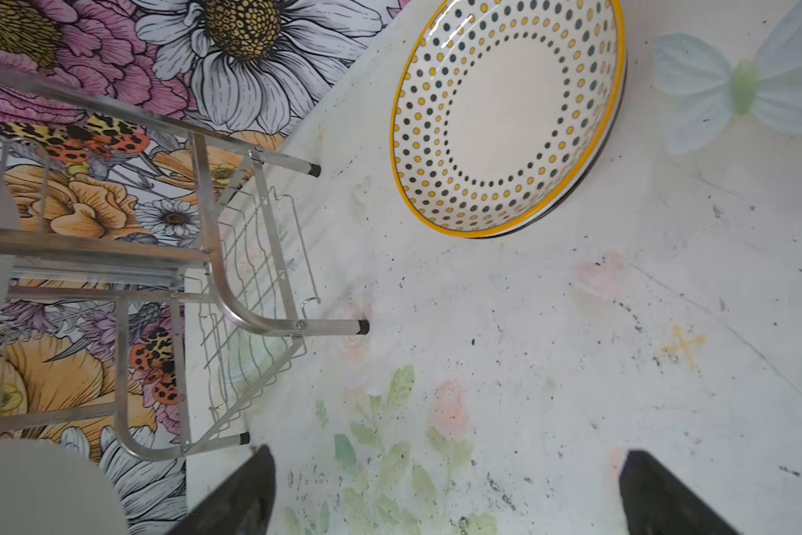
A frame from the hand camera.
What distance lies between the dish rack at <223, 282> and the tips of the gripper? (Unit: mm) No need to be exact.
310 mm.
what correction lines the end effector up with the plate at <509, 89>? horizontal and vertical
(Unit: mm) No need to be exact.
Right: 53 mm and up: 66 mm.
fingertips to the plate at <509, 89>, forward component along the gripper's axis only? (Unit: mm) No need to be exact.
267 mm.
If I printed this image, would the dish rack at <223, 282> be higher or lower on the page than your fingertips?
Higher.
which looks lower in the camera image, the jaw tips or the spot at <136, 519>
The spot at <136, 519>.
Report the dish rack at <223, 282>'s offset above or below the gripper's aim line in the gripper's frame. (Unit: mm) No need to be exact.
Down: 78 mm.
